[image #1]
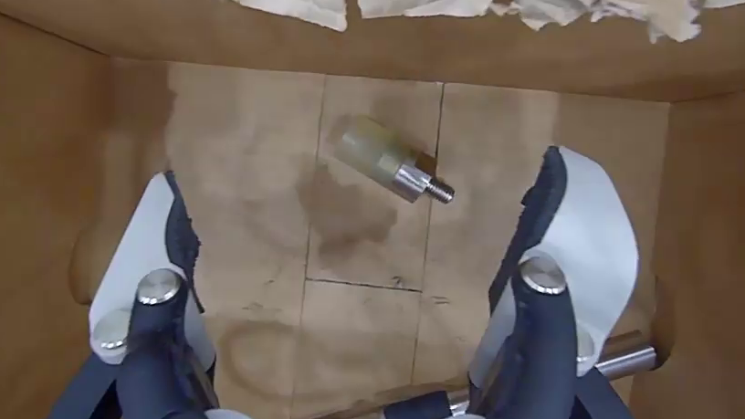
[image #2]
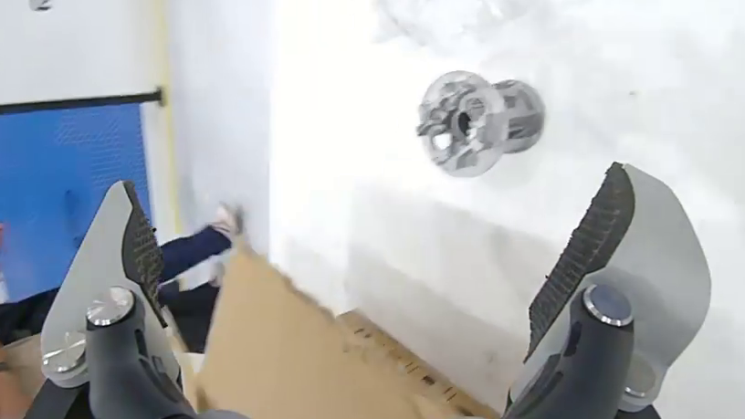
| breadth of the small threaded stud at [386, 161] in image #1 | 0.026 meters |
